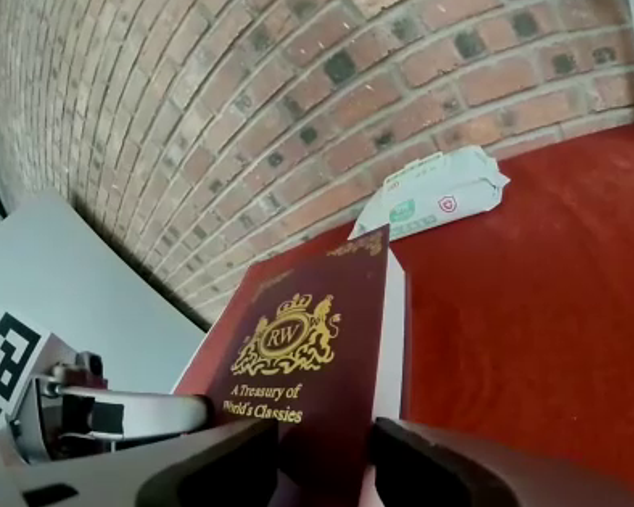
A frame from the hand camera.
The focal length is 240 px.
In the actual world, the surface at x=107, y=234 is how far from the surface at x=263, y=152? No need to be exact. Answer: 90 cm
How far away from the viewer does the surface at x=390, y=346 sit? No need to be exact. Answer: 10 cm
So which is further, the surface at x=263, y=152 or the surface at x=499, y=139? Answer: the surface at x=263, y=152
